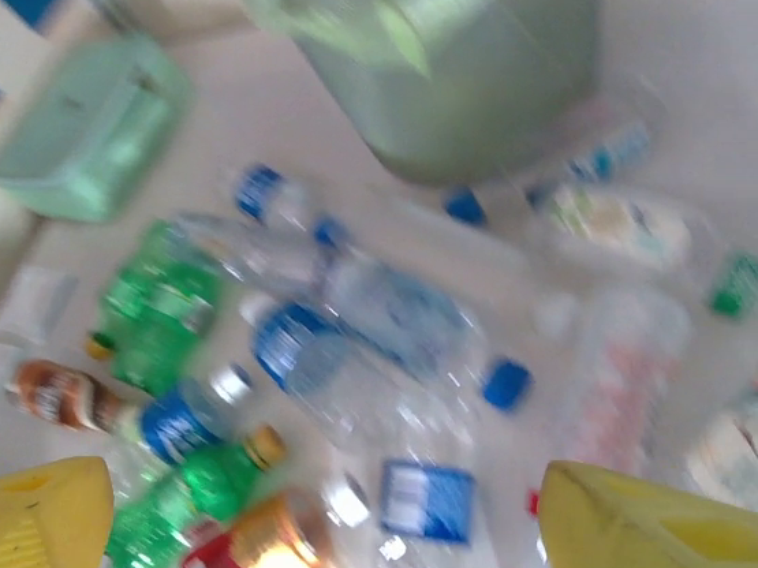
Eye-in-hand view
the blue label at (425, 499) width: 52 mm.
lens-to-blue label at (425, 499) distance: 310 mm.
